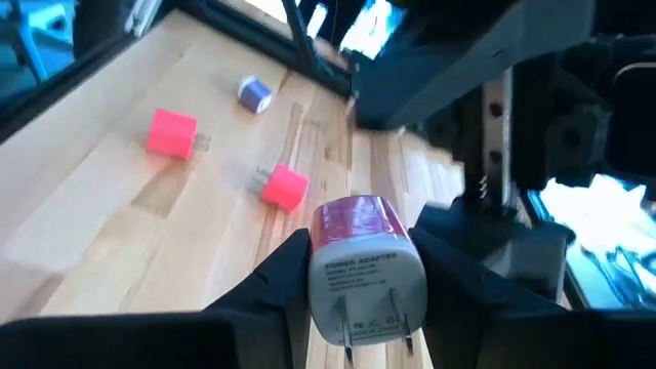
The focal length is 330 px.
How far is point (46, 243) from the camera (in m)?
0.234
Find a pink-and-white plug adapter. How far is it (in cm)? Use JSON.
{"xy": [367, 292], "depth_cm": 8.2}
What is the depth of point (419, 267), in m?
0.081
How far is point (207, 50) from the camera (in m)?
0.485
